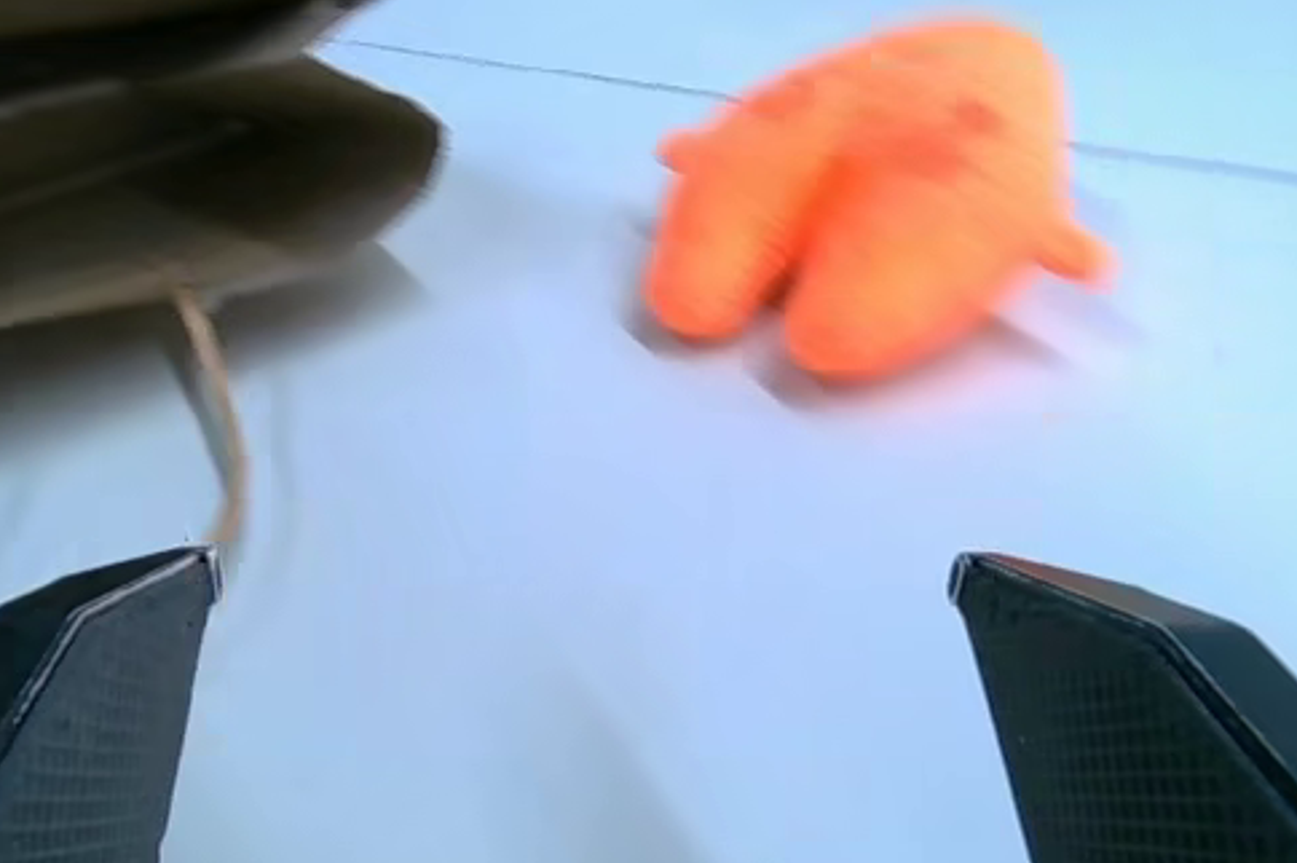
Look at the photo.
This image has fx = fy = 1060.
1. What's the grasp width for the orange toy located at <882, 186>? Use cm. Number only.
9.3
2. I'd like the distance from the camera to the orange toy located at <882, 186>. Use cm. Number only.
21.9
